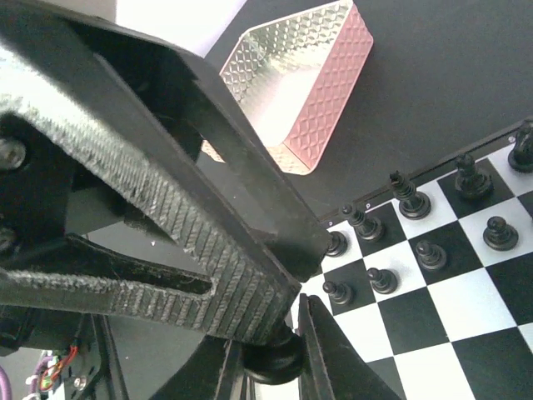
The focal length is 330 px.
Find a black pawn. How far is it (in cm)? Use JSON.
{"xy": [500, 237], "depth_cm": 17.0}
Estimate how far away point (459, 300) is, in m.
0.18
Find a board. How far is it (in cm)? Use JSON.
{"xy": [448, 337], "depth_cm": 17.2}
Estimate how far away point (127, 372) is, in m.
0.35
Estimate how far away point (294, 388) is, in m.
0.21
